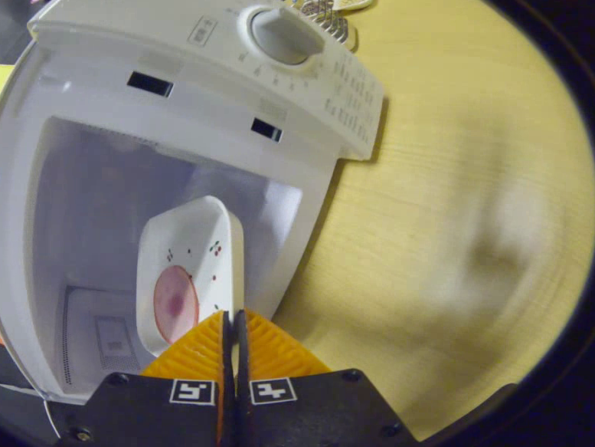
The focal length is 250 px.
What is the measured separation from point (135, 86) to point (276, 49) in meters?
0.073

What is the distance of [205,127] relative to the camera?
0.119m

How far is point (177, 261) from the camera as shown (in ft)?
0.608

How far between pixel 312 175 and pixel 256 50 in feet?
0.382

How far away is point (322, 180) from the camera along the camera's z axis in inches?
7.91

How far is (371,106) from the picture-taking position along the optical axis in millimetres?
168

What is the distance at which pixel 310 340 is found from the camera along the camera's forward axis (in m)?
0.204

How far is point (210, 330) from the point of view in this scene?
11.1cm

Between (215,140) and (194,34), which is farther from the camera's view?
(215,140)

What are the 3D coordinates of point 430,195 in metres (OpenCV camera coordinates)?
(0.104, -0.022, 0.167)

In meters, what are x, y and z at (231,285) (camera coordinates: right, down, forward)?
(-0.038, 0.043, 0.140)

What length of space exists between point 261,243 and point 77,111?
0.175 meters

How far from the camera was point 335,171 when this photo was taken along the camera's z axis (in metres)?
0.231

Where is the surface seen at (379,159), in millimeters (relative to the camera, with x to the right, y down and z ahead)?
(75, -61, 201)

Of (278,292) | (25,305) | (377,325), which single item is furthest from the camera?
(278,292)

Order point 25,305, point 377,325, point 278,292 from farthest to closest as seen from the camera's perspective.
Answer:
point 278,292 → point 377,325 → point 25,305

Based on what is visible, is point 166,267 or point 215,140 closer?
point 215,140

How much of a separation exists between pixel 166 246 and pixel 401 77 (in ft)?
0.967

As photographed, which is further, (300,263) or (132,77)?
(300,263)

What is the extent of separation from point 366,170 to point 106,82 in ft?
0.666

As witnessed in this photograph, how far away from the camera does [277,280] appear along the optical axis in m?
0.206

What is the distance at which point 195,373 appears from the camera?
2.90 inches

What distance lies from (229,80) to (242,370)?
0.147m
